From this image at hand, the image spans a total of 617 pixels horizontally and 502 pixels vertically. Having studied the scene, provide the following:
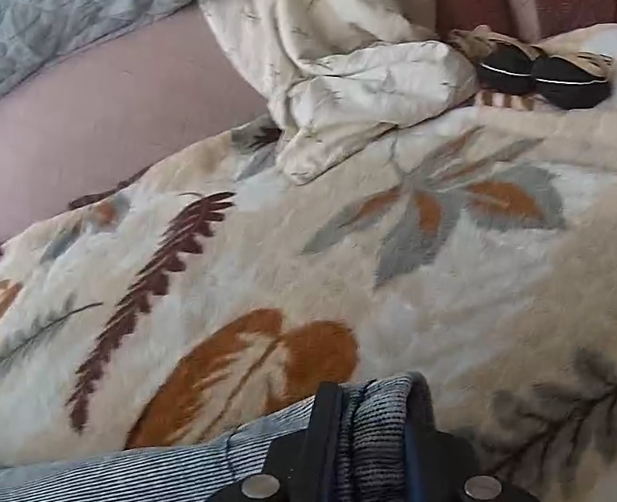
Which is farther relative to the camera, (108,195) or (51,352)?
(108,195)

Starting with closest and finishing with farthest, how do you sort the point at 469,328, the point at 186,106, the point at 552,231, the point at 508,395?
the point at 508,395, the point at 469,328, the point at 552,231, the point at 186,106

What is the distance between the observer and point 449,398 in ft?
0.637

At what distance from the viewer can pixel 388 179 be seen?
33.4 cm

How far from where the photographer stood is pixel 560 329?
0.196 m

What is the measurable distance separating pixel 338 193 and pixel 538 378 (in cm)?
20.4

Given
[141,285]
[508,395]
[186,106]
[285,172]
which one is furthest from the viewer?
[186,106]

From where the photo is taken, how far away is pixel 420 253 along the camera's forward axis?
26.8 centimetres

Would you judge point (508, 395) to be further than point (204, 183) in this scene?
No

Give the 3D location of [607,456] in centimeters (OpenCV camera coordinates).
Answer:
(11.2, 7.9, 14.4)

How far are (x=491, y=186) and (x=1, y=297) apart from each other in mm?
502

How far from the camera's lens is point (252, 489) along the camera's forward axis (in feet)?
0.248

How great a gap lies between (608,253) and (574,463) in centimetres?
11.8

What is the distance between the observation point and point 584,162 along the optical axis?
26.4 cm

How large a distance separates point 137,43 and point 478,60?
1.183ft

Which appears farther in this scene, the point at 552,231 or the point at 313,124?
the point at 313,124

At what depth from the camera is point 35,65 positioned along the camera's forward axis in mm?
487

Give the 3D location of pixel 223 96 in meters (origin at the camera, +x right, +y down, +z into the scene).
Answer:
(-0.093, -0.164, 0.486)

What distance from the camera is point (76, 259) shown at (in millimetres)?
437

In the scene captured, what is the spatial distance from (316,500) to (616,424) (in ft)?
0.471

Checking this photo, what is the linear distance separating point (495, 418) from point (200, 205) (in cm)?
30.5

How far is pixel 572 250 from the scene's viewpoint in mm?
225

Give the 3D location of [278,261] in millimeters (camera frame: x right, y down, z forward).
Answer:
(-20, 7, 312)
